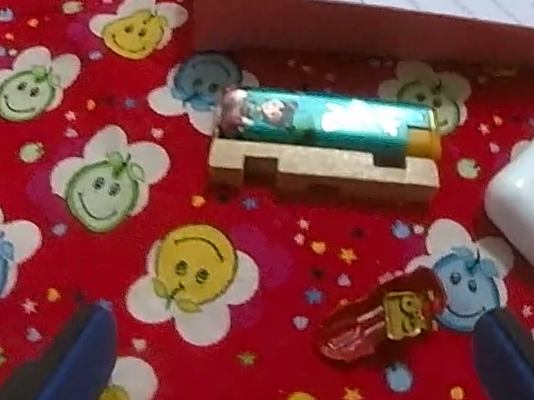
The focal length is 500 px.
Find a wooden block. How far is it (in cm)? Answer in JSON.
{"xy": [297, 168], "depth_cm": 16.0}
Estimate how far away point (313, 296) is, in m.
0.150
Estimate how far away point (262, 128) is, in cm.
16.8
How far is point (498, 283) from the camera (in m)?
0.156
